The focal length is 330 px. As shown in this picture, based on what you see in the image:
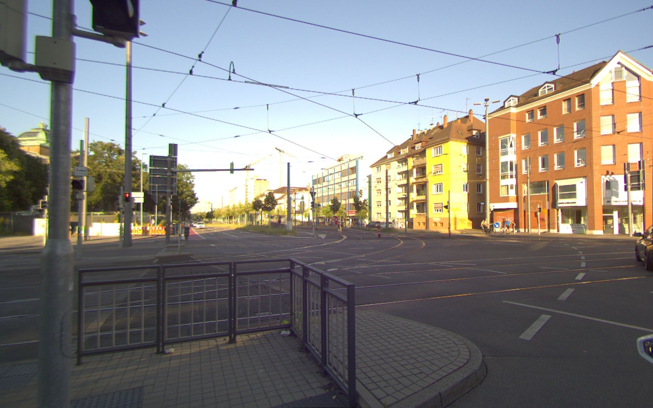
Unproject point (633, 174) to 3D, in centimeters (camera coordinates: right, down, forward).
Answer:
(3141, -312, 3453)

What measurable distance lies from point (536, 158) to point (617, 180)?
926 centimetres

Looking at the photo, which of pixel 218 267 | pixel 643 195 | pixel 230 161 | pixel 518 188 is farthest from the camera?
pixel 518 188

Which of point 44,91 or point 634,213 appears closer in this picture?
point 44,91

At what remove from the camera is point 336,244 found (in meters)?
19.3

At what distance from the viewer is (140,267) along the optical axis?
1070 cm

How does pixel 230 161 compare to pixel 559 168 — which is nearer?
pixel 230 161

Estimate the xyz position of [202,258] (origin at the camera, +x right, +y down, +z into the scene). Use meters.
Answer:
(-4.83, 1.91, 12.77)

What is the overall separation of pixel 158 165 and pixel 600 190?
4556 centimetres

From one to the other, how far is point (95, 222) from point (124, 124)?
21947mm

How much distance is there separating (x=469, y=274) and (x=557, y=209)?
4129cm

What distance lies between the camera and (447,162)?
2251 inches

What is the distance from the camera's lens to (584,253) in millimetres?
14521

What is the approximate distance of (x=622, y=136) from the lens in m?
37.4

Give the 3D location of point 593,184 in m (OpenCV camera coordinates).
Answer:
(30.26, -2.40, 38.28)

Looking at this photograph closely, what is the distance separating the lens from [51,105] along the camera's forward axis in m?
2.03

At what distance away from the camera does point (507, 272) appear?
956 cm

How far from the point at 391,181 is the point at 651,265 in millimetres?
67680

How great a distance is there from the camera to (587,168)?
38624 millimetres

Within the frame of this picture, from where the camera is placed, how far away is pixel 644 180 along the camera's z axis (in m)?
36.5

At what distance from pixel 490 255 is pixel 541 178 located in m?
37.3

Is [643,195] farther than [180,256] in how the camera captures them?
Yes

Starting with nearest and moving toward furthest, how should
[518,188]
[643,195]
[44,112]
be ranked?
[44,112] < [643,195] < [518,188]
